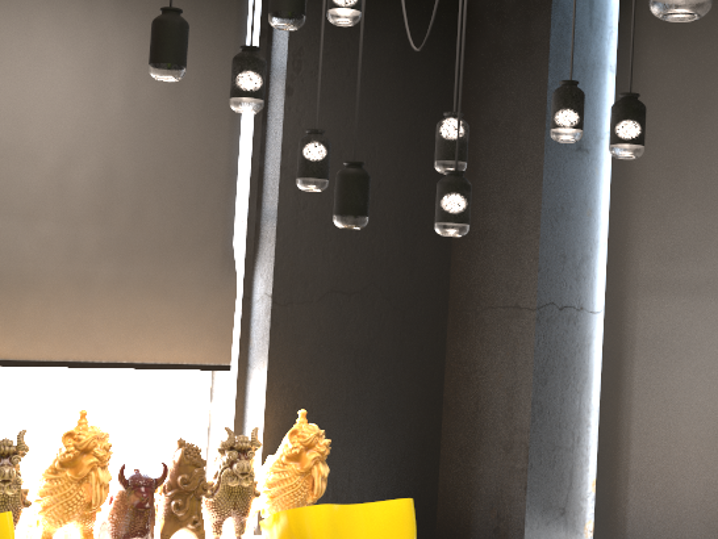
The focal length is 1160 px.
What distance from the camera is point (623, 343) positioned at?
19.3ft

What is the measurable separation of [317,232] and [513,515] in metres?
1.71

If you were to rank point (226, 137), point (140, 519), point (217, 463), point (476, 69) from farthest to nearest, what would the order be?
point (476, 69) → point (226, 137) → point (217, 463) → point (140, 519)

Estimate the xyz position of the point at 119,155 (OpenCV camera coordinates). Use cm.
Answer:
(-115, -54, 550)

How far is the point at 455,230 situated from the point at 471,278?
2824 centimetres

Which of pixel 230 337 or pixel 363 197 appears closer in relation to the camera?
pixel 363 197

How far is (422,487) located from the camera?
247 inches

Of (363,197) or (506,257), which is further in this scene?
(506,257)

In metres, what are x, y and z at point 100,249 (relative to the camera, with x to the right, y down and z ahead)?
(-1.22, -0.10, 5.45)

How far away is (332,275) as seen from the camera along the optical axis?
5.93 meters

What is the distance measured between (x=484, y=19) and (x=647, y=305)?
175 centimetres

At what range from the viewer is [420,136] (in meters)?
6.23

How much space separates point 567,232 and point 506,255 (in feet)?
1.07

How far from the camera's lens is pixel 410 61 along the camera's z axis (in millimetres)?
6184

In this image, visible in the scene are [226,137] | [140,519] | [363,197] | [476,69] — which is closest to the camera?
[363,197]

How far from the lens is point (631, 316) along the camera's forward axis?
5.85 m

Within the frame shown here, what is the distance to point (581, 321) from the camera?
5.97 metres

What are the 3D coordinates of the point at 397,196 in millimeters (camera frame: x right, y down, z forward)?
(202, -387, 6153)

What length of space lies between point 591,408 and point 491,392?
0.51 meters

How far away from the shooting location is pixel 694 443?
18.0ft

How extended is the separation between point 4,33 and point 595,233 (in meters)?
3.06

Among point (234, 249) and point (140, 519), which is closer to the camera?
point (140, 519)

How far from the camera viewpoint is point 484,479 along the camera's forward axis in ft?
19.8
